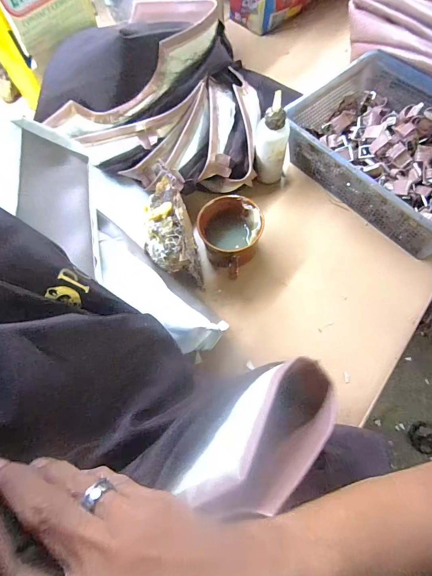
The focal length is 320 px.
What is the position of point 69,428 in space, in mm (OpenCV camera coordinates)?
(-91, 88, 204)

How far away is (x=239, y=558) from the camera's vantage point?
0.150 metres

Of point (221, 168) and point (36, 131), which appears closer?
point (36, 131)

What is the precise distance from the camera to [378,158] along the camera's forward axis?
0.477 m

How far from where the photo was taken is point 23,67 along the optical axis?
0.518 m

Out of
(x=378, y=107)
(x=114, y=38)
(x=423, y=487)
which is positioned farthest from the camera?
(x=378, y=107)

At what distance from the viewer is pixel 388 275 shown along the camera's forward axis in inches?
17.82

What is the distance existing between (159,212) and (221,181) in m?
0.144

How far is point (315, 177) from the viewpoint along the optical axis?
516 millimetres

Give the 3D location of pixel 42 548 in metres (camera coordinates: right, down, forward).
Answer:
(-0.076, 0.114, 0.143)

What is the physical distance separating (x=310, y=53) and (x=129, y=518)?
80.4 cm

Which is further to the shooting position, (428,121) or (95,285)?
(428,121)

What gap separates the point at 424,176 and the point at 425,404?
93.4cm

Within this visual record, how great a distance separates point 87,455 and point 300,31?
2.819ft

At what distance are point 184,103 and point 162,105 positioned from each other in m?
0.034

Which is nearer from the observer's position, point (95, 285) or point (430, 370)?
point (95, 285)

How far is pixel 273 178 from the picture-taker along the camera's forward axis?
492 millimetres

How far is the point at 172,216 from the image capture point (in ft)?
1.256

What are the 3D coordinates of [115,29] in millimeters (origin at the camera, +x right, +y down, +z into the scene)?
(-126, -326, 399)

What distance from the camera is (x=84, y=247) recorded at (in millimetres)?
372

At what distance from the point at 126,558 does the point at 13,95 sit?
77.3 cm

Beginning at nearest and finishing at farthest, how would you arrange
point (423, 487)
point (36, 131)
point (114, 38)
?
1. point (423, 487)
2. point (36, 131)
3. point (114, 38)

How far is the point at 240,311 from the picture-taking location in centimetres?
44.9
